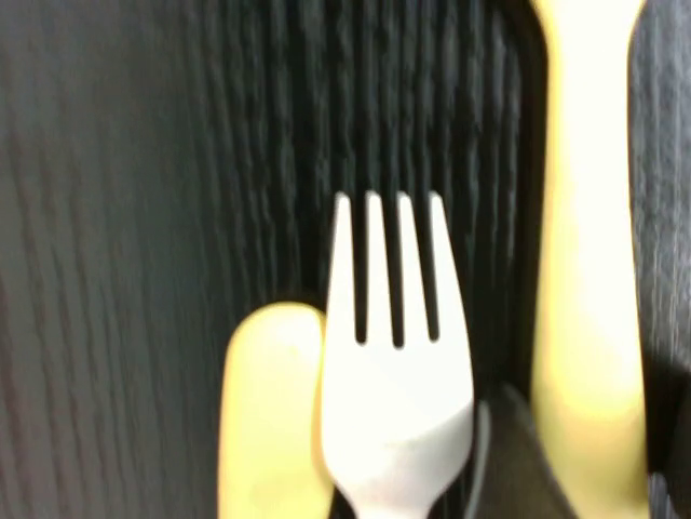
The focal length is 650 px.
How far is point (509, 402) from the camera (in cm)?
10.1
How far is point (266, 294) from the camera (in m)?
0.117
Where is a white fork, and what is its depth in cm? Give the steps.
Position in the image: (396, 369)
Edge pixels: (325, 355), (470, 355)
Apparent span = 470 - 325 = 145 px
True span ≈ 2.5 cm
Depth = focal length × true span / apparent span = 650 × 2.5 / 145 = 11.2 cm
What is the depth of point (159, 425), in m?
0.123
